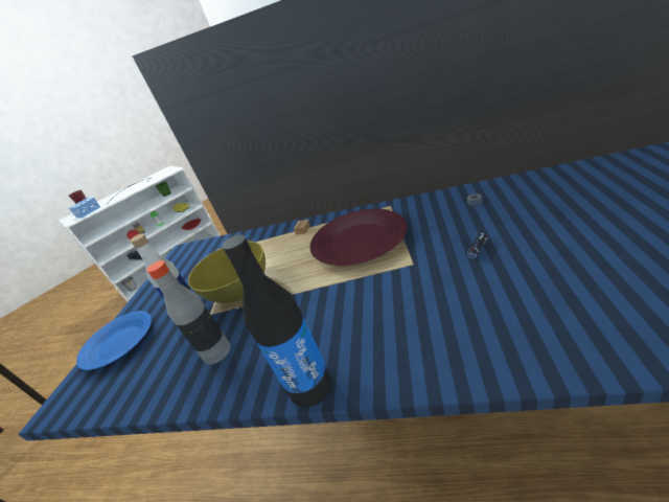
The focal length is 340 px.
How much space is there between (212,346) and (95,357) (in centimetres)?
35.8

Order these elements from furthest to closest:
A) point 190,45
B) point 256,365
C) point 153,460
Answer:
point 153,460 > point 190,45 > point 256,365

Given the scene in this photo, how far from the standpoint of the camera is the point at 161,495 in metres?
1.254

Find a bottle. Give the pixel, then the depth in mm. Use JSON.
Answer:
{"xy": [279, 328], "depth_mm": 455}

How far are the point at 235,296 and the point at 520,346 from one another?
574 millimetres

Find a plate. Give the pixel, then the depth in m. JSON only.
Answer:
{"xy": [113, 340], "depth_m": 0.844}

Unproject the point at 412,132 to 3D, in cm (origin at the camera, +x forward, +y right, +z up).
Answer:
(125.6, 28.6, 43.6)

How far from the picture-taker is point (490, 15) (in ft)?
3.403

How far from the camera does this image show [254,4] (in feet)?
5.714

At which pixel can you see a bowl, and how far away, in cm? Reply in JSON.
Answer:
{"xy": [221, 275], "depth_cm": 90.6}

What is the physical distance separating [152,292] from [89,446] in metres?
1.080

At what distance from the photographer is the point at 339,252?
0.878 metres

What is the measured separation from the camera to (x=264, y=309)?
0.444 m

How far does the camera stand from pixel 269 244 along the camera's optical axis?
1.029 meters

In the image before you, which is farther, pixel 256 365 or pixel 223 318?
pixel 223 318

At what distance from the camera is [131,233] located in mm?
2189

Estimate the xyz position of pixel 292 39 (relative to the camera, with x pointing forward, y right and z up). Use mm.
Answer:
(1121, -139, 694)

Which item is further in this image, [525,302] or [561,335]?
[525,302]

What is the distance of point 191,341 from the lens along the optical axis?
0.652m

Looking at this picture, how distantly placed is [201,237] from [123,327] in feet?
6.192
